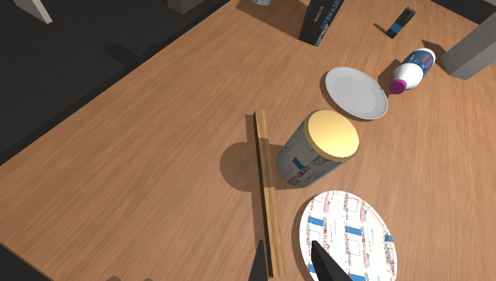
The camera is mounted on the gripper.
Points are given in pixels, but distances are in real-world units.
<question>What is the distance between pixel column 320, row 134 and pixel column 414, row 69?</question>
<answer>38.2 cm</answer>
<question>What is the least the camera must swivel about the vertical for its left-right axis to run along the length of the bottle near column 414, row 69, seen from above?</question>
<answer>45 degrees</answer>
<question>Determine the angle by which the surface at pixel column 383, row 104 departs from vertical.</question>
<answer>65 degrees</answer>
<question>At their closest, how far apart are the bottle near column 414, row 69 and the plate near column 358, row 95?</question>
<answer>1.1 cm</answer>
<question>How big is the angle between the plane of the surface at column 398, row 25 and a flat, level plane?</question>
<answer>90 degrees</answer>
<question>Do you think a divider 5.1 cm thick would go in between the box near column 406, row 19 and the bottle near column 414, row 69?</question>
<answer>yes</answer>
